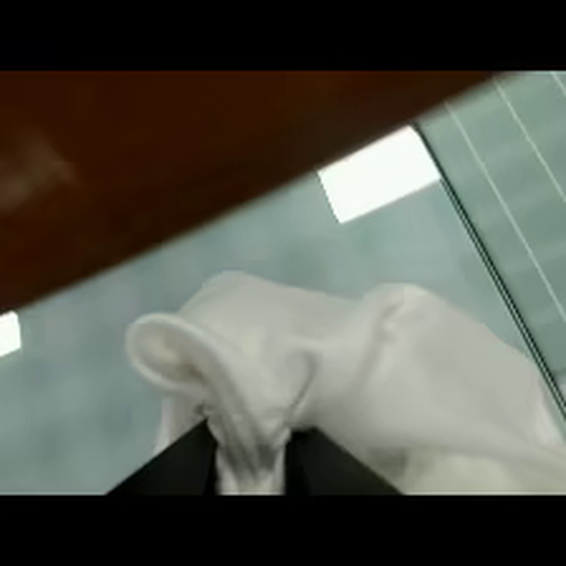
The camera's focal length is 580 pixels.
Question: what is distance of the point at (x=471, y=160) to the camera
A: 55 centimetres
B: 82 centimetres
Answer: A

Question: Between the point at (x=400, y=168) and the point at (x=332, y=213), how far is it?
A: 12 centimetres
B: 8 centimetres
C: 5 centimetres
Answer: B

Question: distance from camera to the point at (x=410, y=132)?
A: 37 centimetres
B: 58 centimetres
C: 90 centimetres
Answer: B

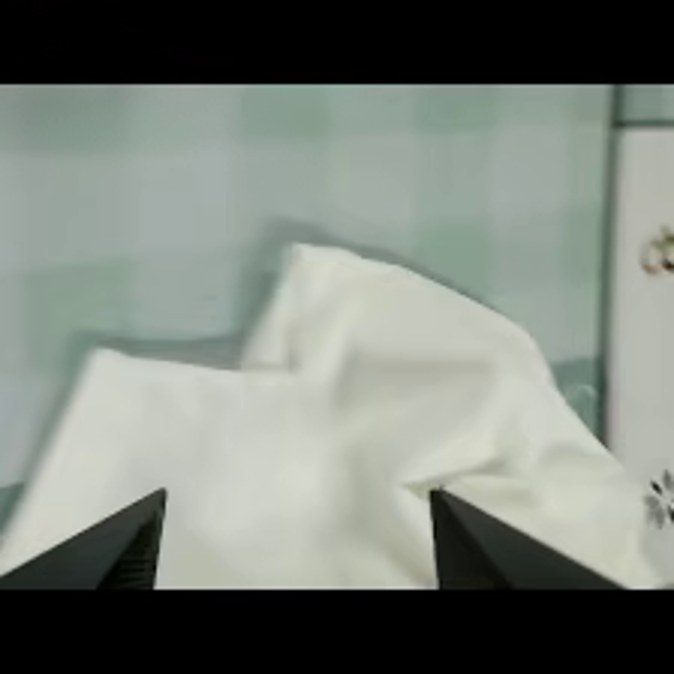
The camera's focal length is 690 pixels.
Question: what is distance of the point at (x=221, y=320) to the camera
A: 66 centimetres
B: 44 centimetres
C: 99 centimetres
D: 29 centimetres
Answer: D

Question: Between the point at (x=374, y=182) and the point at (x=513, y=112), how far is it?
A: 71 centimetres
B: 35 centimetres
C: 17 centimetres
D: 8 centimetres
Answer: D

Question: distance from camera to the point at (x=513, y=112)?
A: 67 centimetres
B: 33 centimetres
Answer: B

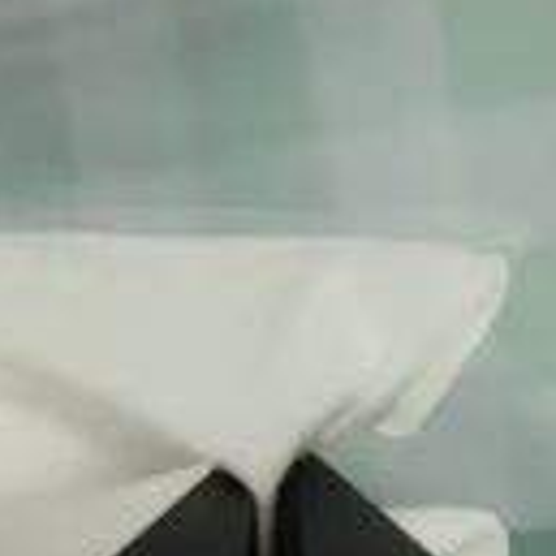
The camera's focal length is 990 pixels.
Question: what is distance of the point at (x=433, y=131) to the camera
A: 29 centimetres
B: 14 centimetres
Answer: A

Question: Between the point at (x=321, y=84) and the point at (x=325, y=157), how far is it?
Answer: 2 centimetres

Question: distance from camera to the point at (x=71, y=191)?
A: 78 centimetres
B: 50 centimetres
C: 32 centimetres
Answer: C

